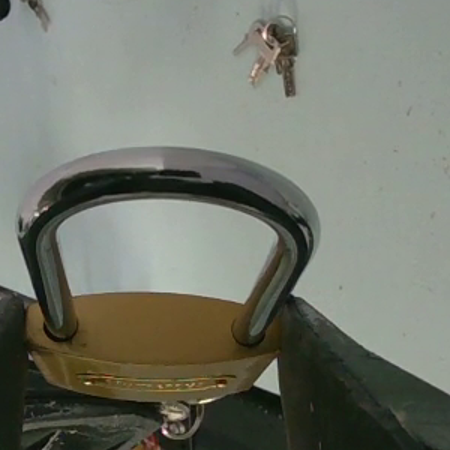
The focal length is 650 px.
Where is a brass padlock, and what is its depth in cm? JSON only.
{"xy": [123, 345], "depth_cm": 14.3}
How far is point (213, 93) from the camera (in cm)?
47.8
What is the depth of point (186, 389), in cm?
15.1
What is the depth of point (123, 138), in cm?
56.2
